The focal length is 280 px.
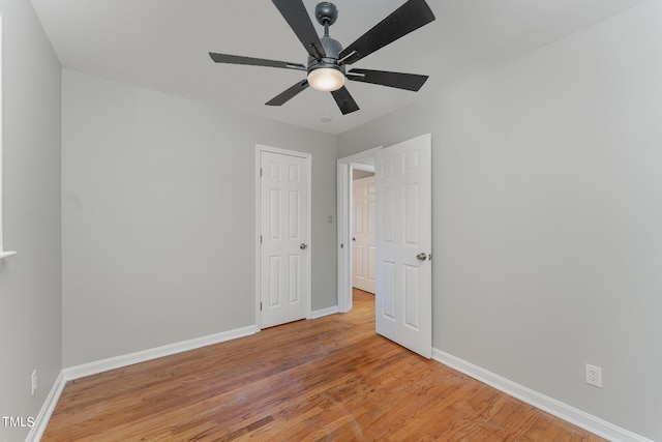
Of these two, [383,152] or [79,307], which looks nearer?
[79,307]

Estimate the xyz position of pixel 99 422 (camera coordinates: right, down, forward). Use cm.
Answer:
(-149, 130, 179)

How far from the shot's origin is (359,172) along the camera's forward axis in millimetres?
5477

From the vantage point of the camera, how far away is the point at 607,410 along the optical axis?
1.68 metres

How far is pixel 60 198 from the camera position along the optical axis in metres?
2.23

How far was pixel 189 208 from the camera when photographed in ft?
9.33

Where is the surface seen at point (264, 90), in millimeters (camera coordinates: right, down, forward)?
(-636, -1242, 2645)

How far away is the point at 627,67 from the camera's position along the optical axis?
163cm

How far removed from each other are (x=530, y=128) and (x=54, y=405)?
3922 millimetres

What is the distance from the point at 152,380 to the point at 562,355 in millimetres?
3070

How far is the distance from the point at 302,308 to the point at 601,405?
282 centimetres

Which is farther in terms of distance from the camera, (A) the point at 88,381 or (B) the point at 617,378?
(A) the point at 88,381

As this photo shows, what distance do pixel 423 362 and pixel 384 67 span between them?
8.53ft

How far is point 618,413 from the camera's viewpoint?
5.40 ft

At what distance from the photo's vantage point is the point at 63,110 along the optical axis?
2270 mm

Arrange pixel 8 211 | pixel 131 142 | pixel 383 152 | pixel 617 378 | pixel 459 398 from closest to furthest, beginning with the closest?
pixel 8 211 → pixel 617 378 → pixel 459 398 → pixel 131 142 → pixel 383 152

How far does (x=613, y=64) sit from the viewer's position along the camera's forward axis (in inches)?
66.0

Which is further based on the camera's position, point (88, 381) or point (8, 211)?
point (88, 381)

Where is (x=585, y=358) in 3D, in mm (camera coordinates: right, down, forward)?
(1626, 877, 1770)

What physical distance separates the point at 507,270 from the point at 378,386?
1.35m

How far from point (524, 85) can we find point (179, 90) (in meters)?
2.96

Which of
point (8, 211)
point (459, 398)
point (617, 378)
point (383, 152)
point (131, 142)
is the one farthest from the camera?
point (383, 152)

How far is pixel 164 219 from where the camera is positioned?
2713mm
